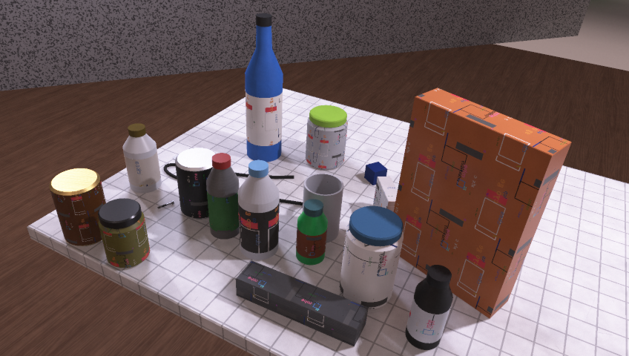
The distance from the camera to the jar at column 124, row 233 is 72.2 cm.
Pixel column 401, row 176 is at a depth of 75.5 cm.
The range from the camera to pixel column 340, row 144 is 100.8 cm.
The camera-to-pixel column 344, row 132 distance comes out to 100.1 cm.
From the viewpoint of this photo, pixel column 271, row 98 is 97.0 cm away.
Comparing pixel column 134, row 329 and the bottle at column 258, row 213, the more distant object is pixel column 134, row 329.
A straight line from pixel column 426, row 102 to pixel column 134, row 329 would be 150.2 cm long.
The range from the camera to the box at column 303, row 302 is 67.9 cm.
